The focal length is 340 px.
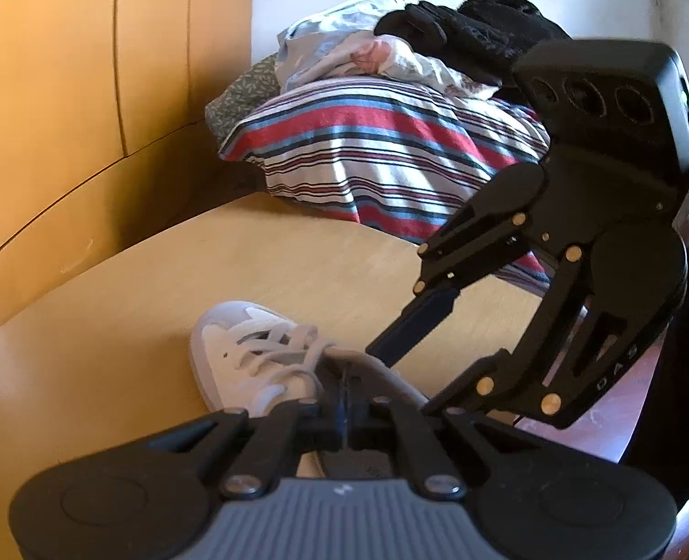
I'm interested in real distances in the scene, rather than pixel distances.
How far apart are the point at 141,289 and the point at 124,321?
5.8 cm

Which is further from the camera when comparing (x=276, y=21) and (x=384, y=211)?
(x=276, y=21)

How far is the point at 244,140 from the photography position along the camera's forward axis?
1.642 feet

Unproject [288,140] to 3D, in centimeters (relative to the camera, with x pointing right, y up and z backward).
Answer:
(-8.2, 20.8, -47.7)

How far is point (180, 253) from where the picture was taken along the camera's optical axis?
17.15 inches

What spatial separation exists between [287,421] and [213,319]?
0.17m

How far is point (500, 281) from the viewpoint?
1.383ft

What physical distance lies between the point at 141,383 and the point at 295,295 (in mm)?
188

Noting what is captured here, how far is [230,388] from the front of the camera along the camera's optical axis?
0.599 ft

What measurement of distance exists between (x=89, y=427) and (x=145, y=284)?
207mm

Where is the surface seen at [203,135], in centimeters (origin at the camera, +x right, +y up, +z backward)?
(-51.1, 53.8, -110.3)

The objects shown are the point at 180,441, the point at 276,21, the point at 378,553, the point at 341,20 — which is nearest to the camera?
the point at 378,553

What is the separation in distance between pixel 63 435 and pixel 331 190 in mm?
468

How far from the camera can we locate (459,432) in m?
0.08

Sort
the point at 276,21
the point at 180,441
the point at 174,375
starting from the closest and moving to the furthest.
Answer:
the point at 180,441 → the point at 174,375 → the point at 276,21

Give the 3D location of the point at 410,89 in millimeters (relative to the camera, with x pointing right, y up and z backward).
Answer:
(99, 290, -457)

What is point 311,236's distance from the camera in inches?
19.15

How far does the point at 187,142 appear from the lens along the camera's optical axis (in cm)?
98.3

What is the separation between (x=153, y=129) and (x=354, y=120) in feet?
2.12

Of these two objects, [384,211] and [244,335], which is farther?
[384,211]

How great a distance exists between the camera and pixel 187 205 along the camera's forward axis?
102.7cm

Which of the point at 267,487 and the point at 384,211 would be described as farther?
the point at 384,211

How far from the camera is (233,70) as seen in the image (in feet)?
4.18
